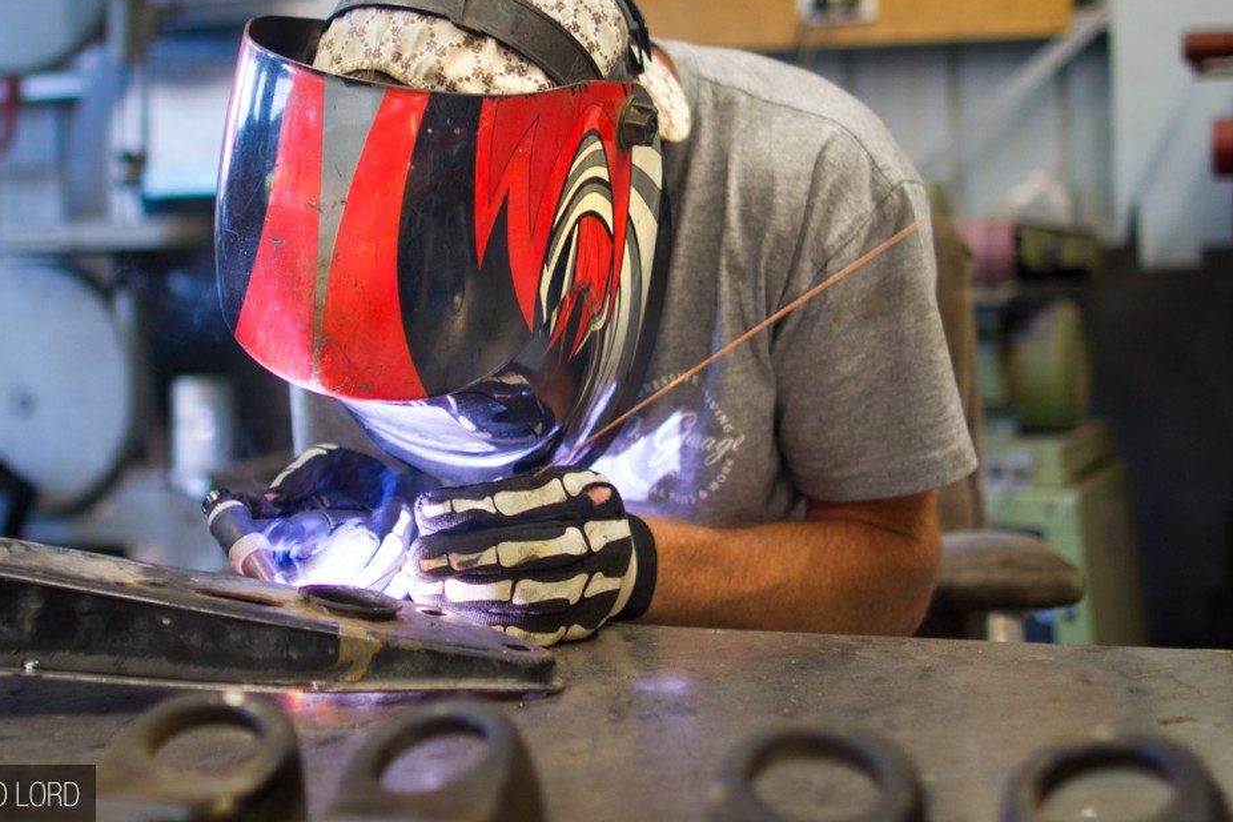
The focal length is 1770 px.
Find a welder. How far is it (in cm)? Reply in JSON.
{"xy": [581, 308], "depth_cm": 107.2}
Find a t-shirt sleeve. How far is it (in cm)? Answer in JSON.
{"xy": [868, 348], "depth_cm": 121.3}
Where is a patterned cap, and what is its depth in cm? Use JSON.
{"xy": [473, 51], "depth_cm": 105.6}
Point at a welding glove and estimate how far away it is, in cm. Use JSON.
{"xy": [533, 554], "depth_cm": 100.1}
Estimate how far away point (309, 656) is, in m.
0.909
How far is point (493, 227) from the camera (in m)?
1.009
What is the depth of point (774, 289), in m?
1.233
